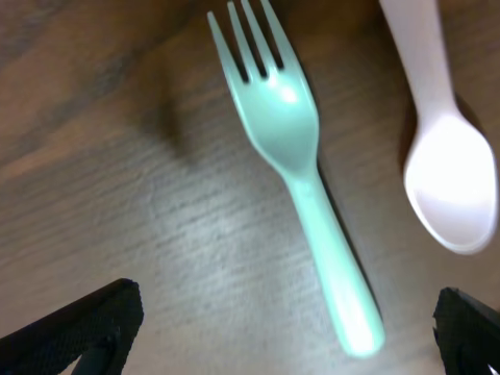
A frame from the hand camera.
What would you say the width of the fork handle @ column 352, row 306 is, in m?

Around 0.016 m, I'd say.

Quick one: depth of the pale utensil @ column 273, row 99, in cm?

11.7 cm from the camera.

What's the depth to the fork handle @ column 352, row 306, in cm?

I'd estimate 14.9 cm.

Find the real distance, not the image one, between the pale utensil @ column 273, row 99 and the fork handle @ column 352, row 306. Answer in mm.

Best guess: 95 mm.

